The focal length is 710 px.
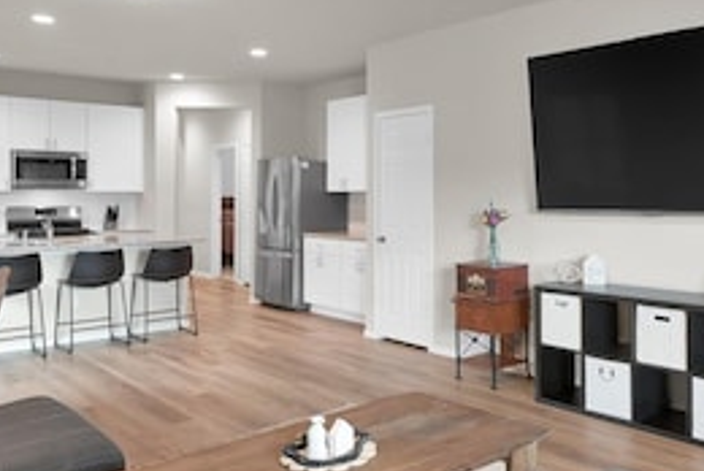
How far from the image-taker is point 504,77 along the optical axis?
4997 millimetres

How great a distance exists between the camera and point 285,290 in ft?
26.7

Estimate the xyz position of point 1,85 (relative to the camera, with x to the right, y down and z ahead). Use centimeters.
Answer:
(-367, -167, 857)

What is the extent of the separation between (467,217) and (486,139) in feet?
2.07

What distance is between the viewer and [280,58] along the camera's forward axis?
7.14 metres

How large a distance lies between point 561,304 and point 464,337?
1.46m

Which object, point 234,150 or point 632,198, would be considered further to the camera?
point 234,150

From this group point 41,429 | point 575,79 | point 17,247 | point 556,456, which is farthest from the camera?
point 17,247

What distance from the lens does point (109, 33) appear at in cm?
624

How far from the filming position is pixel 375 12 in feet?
16.8

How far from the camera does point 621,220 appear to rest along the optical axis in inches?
167

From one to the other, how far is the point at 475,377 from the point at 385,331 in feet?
4.80

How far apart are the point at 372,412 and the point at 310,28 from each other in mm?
3884

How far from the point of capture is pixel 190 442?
4002mm

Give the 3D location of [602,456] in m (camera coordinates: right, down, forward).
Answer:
(1.29, 1.11, 3.49)

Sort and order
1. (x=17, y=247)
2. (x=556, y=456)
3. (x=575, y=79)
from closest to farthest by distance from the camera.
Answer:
(x=556, y=456) < (x=575, y=79) < (x=17, y=247)

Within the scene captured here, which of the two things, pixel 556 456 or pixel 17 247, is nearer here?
pixel 556 456

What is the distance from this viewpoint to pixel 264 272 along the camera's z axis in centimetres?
848

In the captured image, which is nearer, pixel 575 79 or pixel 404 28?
pixel 575 79

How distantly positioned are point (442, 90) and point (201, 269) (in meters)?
6.17

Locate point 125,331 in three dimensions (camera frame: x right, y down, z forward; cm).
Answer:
(-191, 83, 692)

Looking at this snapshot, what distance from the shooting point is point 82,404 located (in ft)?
15.8

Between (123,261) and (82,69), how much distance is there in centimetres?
277
